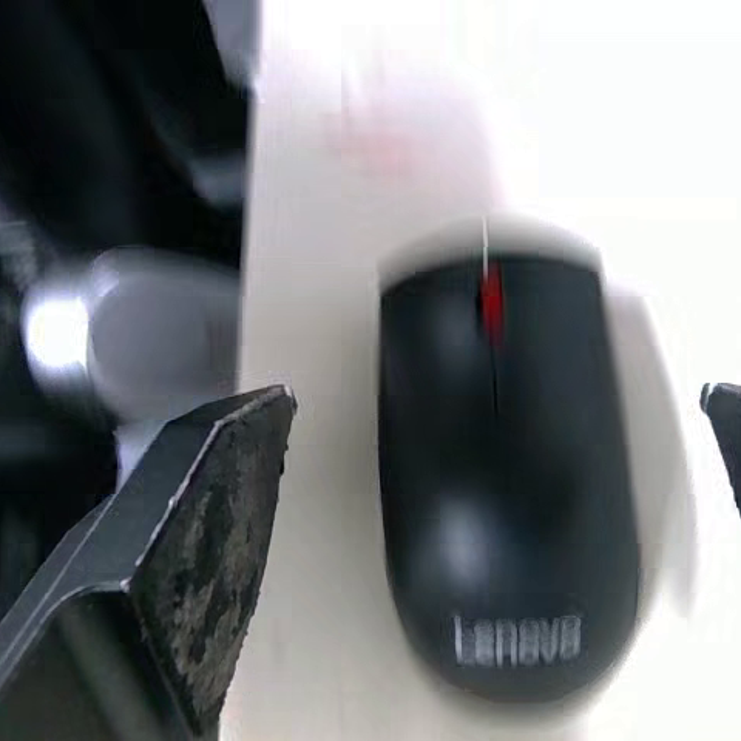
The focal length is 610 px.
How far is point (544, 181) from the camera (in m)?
0.172
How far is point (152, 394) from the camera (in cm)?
30.7
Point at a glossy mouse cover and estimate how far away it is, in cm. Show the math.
Location: (513, 585)
Edge pixels: (489, 249), (524, 702)
Span in pixels = √((524 − 489)² + (702 − 249)²) = 454 px
Actual span ≈ 9.8 cm
Distance = focal length × actual span / span in pixels = 610 × 9.8 / 454 = 13.2 cm
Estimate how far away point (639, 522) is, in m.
0.148
